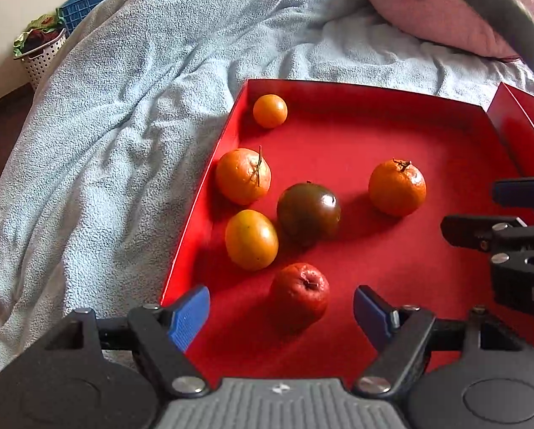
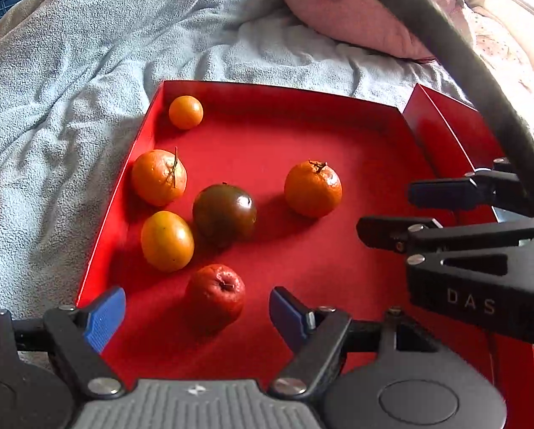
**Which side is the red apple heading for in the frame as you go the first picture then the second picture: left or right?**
left

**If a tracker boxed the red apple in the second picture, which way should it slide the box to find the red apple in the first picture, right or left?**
right

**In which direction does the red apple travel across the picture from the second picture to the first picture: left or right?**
right

